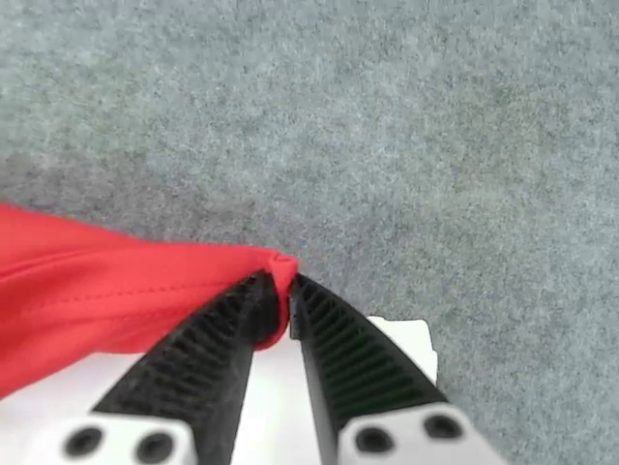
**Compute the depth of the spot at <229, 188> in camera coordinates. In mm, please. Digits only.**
167

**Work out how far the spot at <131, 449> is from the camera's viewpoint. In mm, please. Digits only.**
70

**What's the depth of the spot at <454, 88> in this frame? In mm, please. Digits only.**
195

